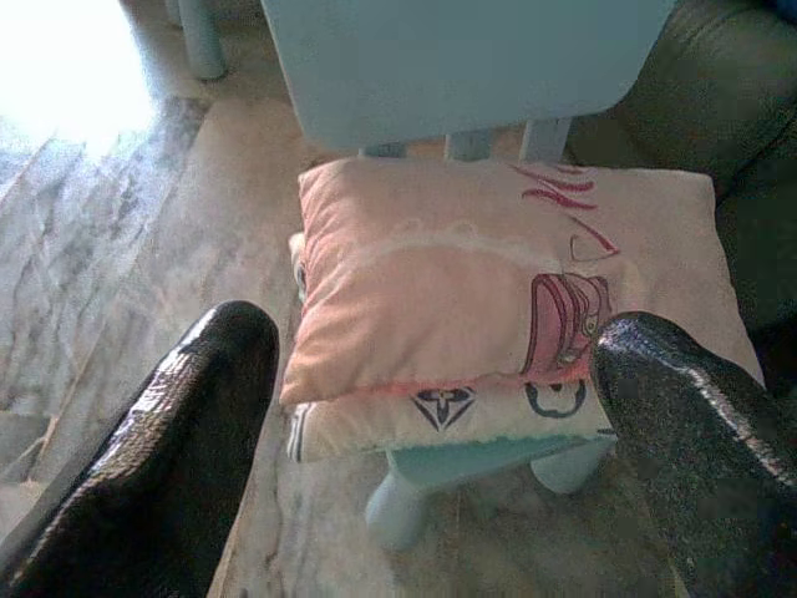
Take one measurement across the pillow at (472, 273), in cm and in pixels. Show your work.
Real span ≈ 36.4 cm
Edges: (306, 282), (723, 260)
Span in pixels = √((723 - 306)² + (282 - 260)²) = 418 px
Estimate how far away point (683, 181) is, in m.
0.50
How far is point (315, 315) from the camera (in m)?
0.39
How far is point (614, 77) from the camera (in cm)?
48.7
